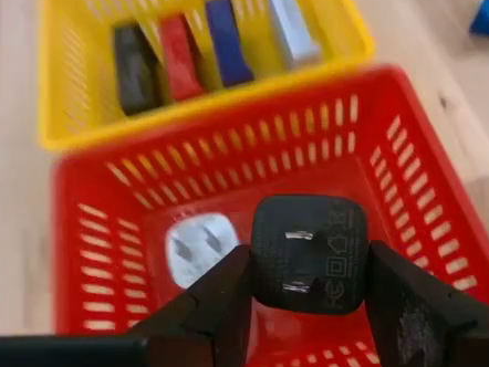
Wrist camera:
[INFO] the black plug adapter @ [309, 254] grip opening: 1.2 in
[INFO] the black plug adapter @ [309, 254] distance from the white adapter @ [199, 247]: 2.7 in
